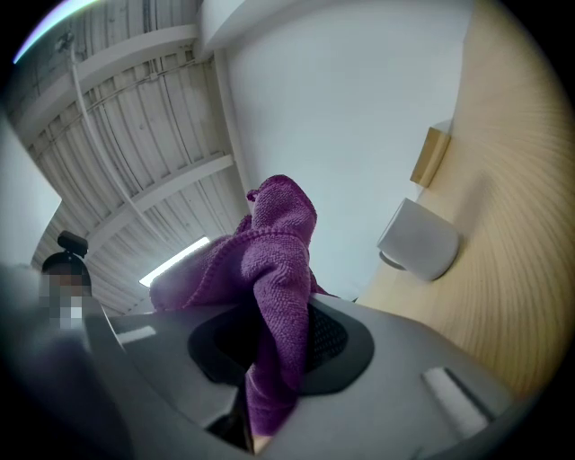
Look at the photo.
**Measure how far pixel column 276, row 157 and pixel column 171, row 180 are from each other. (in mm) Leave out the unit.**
1180

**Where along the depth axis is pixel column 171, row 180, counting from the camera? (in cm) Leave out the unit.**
120.2

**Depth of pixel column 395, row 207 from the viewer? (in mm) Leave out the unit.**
630

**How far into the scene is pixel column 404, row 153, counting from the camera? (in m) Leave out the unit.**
0.464

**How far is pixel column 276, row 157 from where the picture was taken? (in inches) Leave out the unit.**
45.0

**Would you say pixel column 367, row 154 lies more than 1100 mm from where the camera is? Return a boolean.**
false

